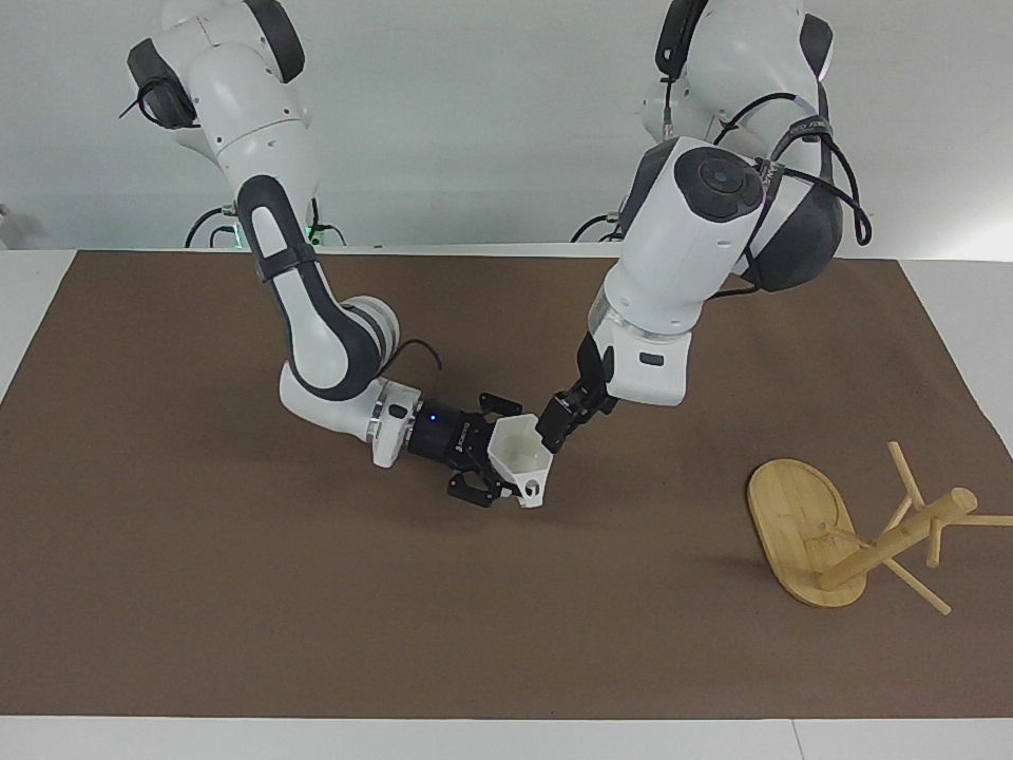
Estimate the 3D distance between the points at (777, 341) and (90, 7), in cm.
159.5
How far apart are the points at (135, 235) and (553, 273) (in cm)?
139.5
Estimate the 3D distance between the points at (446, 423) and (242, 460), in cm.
36.2
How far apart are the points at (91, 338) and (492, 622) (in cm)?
81.8
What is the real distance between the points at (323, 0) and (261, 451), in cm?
105.7
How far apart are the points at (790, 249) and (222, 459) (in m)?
0.807
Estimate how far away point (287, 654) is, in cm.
82.1
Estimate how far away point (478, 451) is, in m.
0.818
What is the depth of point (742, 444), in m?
1.009
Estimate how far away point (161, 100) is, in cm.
77.0
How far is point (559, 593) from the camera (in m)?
0.871
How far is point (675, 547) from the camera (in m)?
0.914
